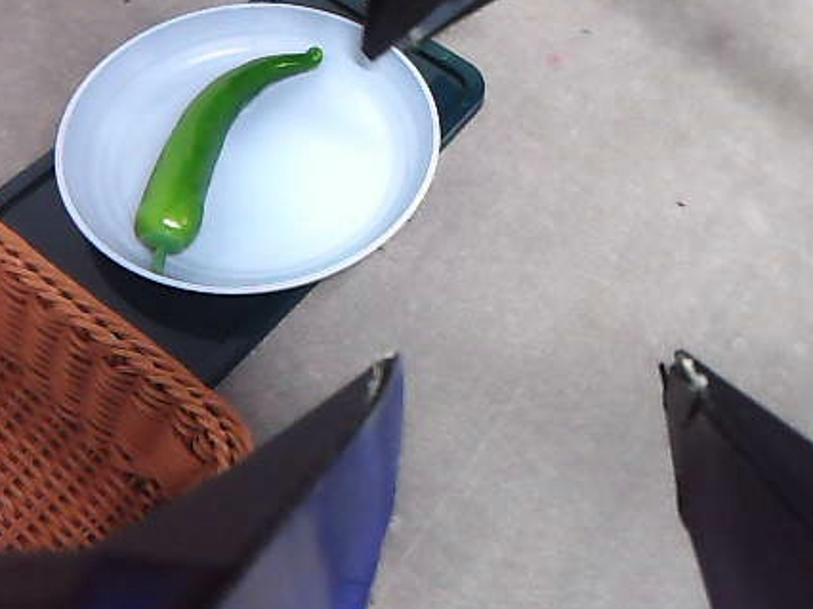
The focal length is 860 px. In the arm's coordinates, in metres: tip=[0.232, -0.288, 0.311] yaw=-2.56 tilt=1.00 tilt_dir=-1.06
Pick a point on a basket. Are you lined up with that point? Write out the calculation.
Basket: at (46, 409)
Spot straight below the gripper: below the picture
Error right in the picture ≈ -0.195 m
Error up in the picture ≈ 0.107 m
Picture right, in the arm's axes = (cos(yaw), sin(yaw)) = (cos(-2.56), sin(-2.56)) = (-0.836, -0.549)
Picture up, in the arm's axes = (-sin(yaw), cos(yaw)) = (0.549, -0.836)
Move = error right * picture right + error up * picture up = -0.195 * (-0.836, -0.549) + 0.107 * (0.549, -0.836) = (0.222, 0.018) m
Target = tip + move = (0.232, -0.288) + (0.222, 0.018) = (0.454, -0.270) m
Length of the move = sqrt(0.222^2 + 0.018^2) = 0.223 m
Lined up (within 0.02 m)? 0.223 >= 0.02, so no
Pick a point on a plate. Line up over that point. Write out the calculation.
Plate: at (371, 237)
Spot straight below the gripper: below the picture
Error right in the picture ≈ -0.061 m
Error up in the picture ≈ 0.206 m
Picture right, in the arm's axes = (cos(yaw), sin(yaw)) = (cos(-2.56), sin(-2.56)) = (-0.836, -0.549)
Picture up, in the arm's axes = (-sin(yaw), cos(yaw)) = (0.549, -0.836)
Move = error right * picture right + error up * picture up = -0.061 * (-0.836, -0.549) + 0.206 * (0.549, -0.836) = (0.164, -0.139) m
Target = tip + move = (0.232, -0.288) + (0.164, -0.139) = (0.396, -0.427) m
Length of the move = sqrt(0.164^2 + (-0.139)^2) = 0.215 m
Lined up before the move (within 0.02 m)? 0.215 >= 0.02, so no
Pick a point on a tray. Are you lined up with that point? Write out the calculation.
Tray: at (457, 73)
Spot straight below the gripper: below the picture
Error right in the picture ≈ -0.021 m
Error up in the picture ≈ 0.338 m
Picture right, in the arm's axes = (cos(yaw), sin(yaw)) = (cos(-2.56), sin(-2.56)) = (-0.836, -0.549)
Picture up, in the arm's axes = (-sin(yaw), cos(yaw)) = (0.549, -0.836)
Move = error right * picture right + error up * picture up = -0.021 * (-0.836, -0.549) + 0.338 * (0.549, -0.836) = (0.203, -0.271) m
Target = tip + move = (0.232, -0.288) + (0.203, -0.271) = (0.435, -0.559) m
Length of the move = sqrt(0.203^2 + (-0.271)^2) = 0.339 m
Lined up (within 0.02 m)? 0.339 >= 0.02, so no
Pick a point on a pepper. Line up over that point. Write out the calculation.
Pepper: at (210, 147)
Spot straight below the gripper: below the picture
Error right in the picture ≈ -0.149 m
Error up in the picture ≈ 0.250 m
Picture right, in the arm's axes = (cos(yaw), sin(yaw)) = (cos(-2.56), sin(-2.56)) = (-0.836, -0.549)
Picture up, in the arm's axes = (-sin(yaw), cos(yaw)) = (0.549, -0.836)
Move = error right * picture right + error up * picture up = -0.149 * (-0.836, -0.549) + 0.250 * (0.549, -0.836) = (0.262, -0.127) m
Target = tip + move = (0.232, -0.288) + (0.262, -0.127) = (0.494, -0.415) m
Length of the move = sqrt(0.262^2 + (-0.127)^2) = 0.291 m
Lined up before the move (within 0.02 m)? 0.291 >= 0.02, so no
